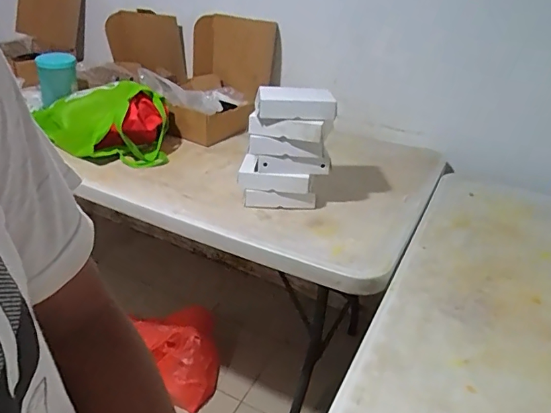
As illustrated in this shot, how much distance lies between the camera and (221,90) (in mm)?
1667

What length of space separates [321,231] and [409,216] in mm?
218

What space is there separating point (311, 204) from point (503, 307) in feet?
1.49

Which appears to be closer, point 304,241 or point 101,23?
point 304,241

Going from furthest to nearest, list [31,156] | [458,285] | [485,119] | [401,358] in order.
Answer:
[485,119] → [458,285] → [401,358] → [31,156]

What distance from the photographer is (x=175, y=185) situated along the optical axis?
3.927ft

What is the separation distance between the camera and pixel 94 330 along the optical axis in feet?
1.22

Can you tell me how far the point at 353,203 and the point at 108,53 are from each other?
3.711 ft

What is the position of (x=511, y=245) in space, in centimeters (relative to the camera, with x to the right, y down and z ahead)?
(52.3, 8.7, 105.4)

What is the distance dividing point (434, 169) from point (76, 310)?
1087 mm

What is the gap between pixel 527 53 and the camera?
33.06 inches

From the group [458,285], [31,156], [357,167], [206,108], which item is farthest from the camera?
[206,108]

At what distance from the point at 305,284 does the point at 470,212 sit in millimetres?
912

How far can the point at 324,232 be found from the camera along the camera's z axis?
104.3cm

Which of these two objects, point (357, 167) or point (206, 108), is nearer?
point (357, 167)

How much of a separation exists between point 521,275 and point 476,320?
197 mm

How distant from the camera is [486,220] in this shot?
1148 mm

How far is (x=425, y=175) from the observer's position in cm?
125.7

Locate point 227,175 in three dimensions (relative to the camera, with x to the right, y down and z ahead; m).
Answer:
(-0.128, -0.082, 1.264)

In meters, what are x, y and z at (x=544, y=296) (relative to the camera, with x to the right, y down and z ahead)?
(0.520, 0.173, 0.920)

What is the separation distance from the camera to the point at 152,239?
2.30 metres

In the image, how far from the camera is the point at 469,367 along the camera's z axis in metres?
0.75

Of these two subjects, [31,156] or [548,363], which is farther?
[548,363]
